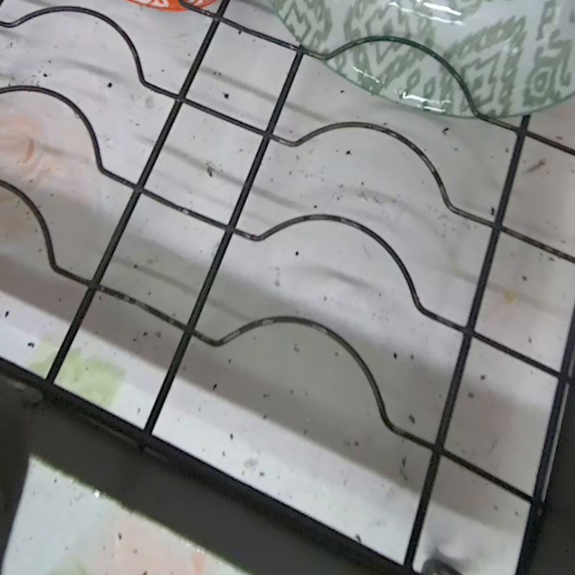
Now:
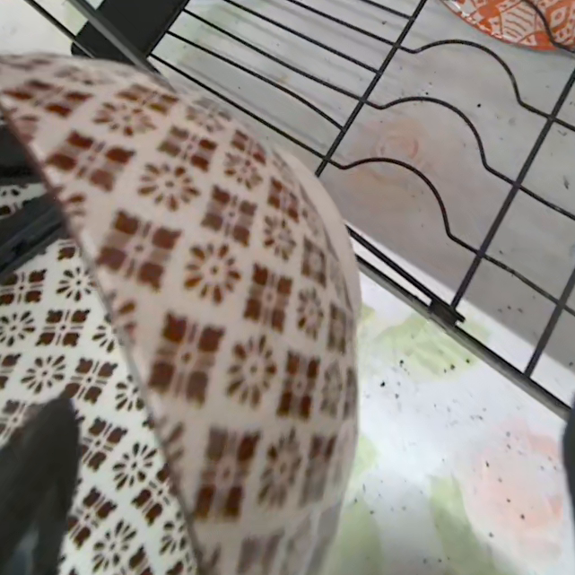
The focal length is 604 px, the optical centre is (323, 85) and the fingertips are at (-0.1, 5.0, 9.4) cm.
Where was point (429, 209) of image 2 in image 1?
[35, 234]
